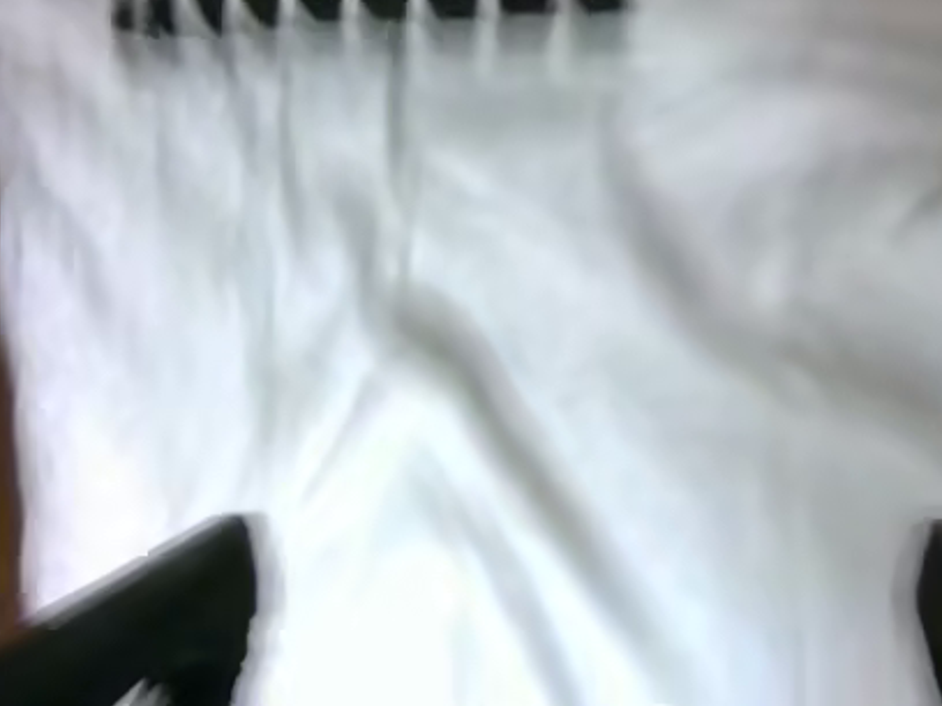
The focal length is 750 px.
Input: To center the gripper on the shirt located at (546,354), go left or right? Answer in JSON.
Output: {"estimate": "left"}
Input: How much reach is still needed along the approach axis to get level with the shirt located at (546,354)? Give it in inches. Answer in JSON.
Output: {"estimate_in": 7.3}
